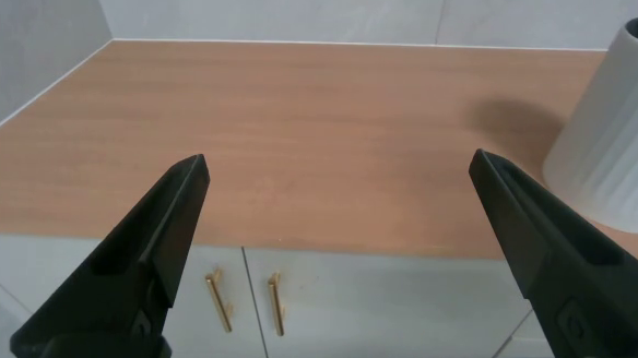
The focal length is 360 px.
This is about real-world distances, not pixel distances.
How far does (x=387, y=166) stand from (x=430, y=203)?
0.278ft

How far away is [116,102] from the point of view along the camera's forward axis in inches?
24.60

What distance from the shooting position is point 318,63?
75.6 cm

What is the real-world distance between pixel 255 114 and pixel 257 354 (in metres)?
0.44

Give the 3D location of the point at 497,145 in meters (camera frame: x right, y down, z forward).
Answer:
(0.269, -0.051, 0.533)

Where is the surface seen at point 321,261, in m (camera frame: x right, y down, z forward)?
(0.003, 0.094, 0.407)

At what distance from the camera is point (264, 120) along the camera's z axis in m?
0.58

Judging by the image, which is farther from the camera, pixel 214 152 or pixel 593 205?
pixel 214 152

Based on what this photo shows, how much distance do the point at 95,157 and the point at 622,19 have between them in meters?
1.07

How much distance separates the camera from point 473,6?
0.78 m

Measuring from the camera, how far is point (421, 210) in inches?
16.92

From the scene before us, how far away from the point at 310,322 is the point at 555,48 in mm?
824

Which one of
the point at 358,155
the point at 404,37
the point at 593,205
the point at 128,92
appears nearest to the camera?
the point at 593,205

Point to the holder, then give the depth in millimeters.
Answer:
(618, 121), 355 millimeters

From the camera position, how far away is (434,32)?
822 millimetres

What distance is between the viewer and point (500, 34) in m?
0.81

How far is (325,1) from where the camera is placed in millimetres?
787

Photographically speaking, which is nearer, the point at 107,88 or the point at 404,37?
the point at 107,88
